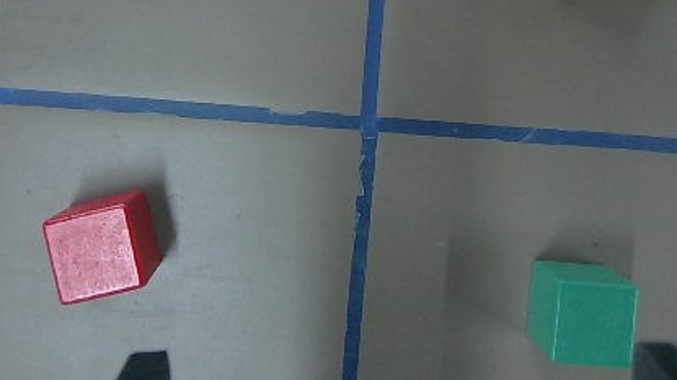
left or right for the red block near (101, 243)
left

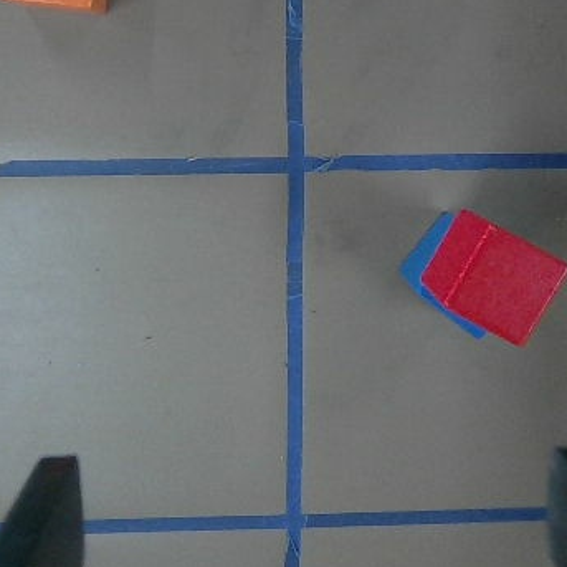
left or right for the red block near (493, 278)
right

